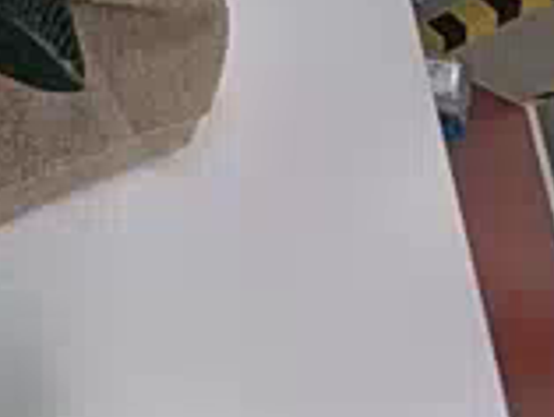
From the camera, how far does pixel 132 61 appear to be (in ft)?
1.14

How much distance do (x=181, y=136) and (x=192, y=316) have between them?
0.08m

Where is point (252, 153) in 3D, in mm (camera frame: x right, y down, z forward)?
(-11, -27, 394)

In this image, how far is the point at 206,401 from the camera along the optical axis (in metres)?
0.32

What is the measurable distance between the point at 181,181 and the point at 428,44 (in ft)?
7.22

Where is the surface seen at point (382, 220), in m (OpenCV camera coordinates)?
(0.064, 0.008, 0.457)

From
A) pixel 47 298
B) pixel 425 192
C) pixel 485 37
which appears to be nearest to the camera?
pixel 47 298

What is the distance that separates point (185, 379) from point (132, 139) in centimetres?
10.4

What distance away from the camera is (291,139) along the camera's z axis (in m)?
0.42

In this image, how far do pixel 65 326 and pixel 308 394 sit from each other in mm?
128

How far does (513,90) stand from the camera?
2829 mm

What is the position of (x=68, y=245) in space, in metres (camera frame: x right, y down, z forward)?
(-0.077, 0.014, 0.299)

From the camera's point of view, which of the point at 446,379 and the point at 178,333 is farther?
the point at 446,379

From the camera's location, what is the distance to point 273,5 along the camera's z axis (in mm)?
449

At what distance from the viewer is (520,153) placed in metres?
2.93

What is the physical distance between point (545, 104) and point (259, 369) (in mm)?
3286

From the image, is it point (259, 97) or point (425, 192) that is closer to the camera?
point (259, 97)

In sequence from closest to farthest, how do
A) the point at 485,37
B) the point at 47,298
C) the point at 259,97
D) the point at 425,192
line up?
1. the point at 47,298
2. the point at 259,97
3. the point at 425,192
4. the point at 485,37

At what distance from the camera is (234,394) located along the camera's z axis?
332 millimetres

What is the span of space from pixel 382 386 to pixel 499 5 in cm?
208.8

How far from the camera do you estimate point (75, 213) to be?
0.31 meters

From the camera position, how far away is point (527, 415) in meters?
2.27

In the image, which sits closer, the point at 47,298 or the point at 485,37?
the point at 47,298
